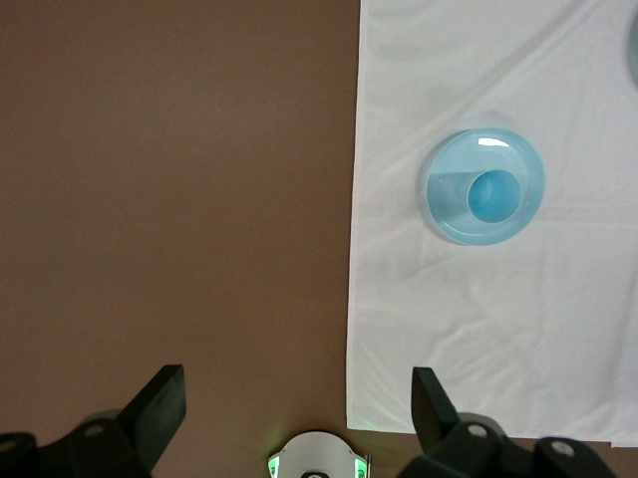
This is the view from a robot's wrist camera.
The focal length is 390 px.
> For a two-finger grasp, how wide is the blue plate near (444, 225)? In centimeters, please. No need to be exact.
19 centimeters
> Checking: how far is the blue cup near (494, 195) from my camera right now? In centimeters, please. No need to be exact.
58 centimeters
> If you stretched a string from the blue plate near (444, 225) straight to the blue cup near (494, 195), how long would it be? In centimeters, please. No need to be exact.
9 centimeters
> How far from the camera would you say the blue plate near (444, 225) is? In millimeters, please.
620 millimeters
